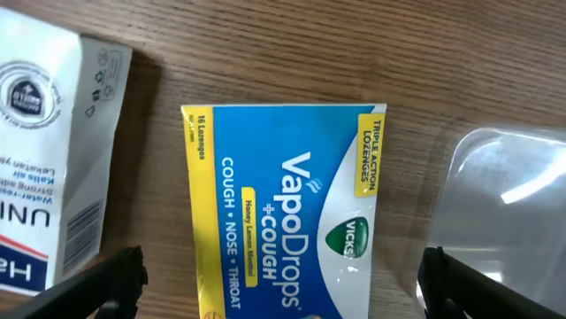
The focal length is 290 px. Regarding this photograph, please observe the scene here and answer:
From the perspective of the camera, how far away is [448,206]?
0.510 ft

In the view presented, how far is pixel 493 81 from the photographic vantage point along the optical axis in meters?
0.142

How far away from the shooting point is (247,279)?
5.03 inches

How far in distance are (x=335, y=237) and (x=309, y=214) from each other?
15 millimetres

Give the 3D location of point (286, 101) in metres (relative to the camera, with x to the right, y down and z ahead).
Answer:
(0.001, -0.028, 0.139)

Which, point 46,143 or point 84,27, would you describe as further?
point 84,27

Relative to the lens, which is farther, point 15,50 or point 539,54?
point 539,54

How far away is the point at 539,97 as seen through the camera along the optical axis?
145mm

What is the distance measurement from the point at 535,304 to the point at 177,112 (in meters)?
0.142

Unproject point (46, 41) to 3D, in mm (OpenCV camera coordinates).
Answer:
(-77, -39, 92)

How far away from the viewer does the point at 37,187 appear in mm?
103

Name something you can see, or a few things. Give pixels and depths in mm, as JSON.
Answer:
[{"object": "blue-and-yellow cardboard lozenge box", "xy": [283, 213], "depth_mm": 120}]

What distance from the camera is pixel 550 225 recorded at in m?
0.161

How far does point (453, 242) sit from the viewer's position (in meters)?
0.161

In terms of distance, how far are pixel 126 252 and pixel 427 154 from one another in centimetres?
14.1

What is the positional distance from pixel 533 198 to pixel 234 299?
0.168 metres

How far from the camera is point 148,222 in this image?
0.492 ft
